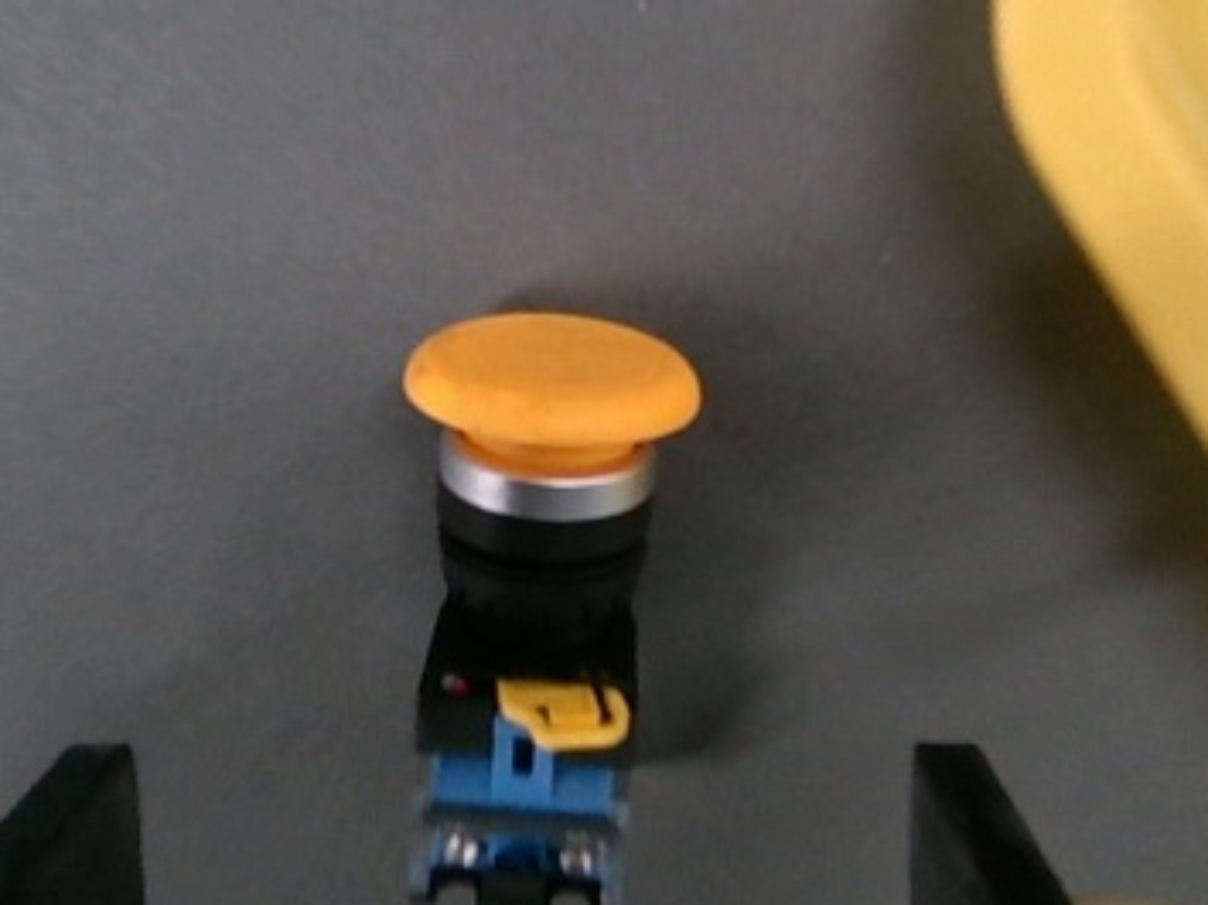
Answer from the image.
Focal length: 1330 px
Q1. What length does the yellow button at pixel column 551, row 391 have?
A1. Roughly 0.037 m at its longest.

